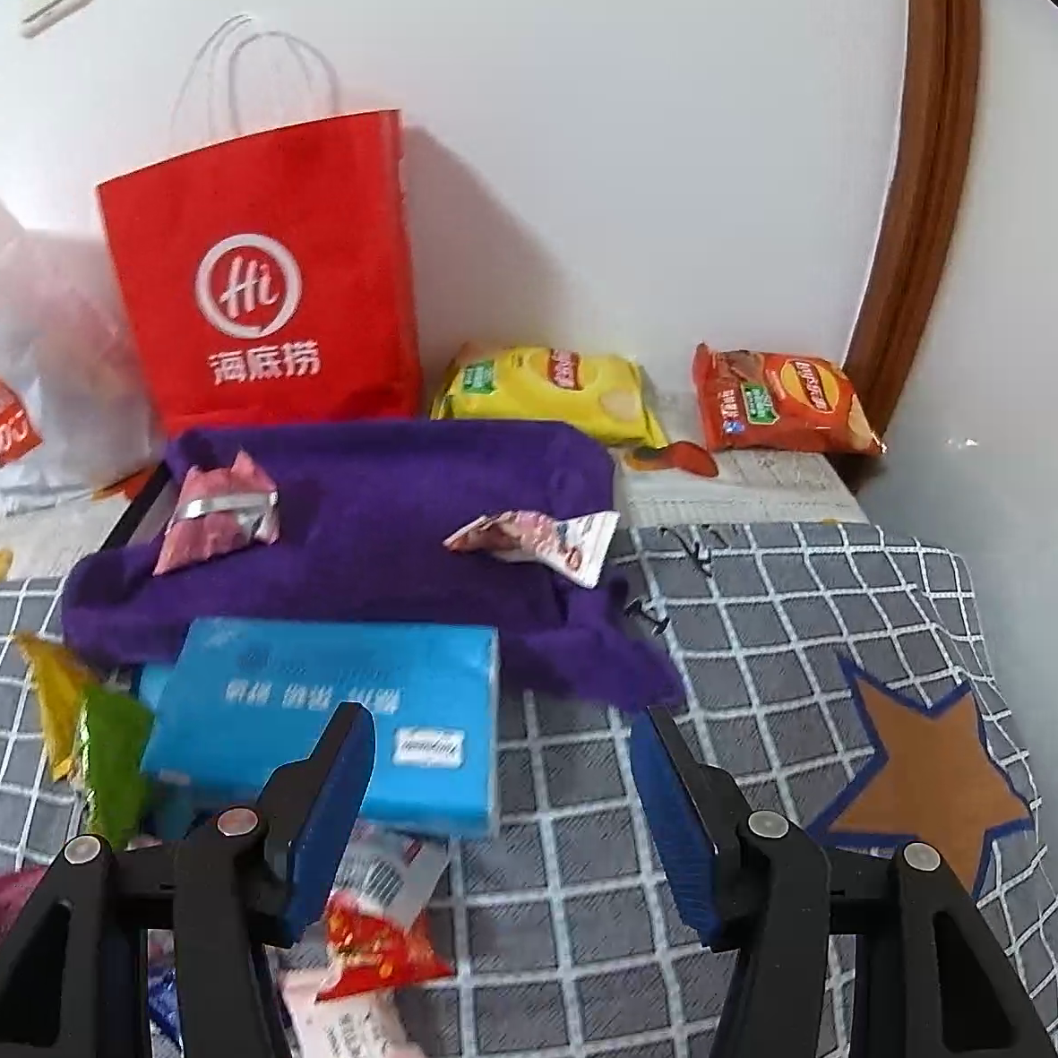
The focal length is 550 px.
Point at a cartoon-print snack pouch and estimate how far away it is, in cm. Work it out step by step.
Location: (593, 391)
Opposite edges: (448, 375), (646, 404)
Apparent size = √((646 − 448)² + (404 − 375)²) = 200 px
True size ≈ 16.7 cm
Depth = focal length × true size ÷ apparent size = 550 × 16.7 ÷ 200 = 45.9 cm
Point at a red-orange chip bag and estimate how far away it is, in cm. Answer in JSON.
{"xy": [758, 399], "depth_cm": 44.3}
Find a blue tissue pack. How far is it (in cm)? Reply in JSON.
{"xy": [250, 694], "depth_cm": 21.6}
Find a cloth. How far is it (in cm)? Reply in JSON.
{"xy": [369, 496], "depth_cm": 39.5}
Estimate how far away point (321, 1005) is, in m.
0.162
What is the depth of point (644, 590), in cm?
33.0
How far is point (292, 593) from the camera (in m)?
0.327
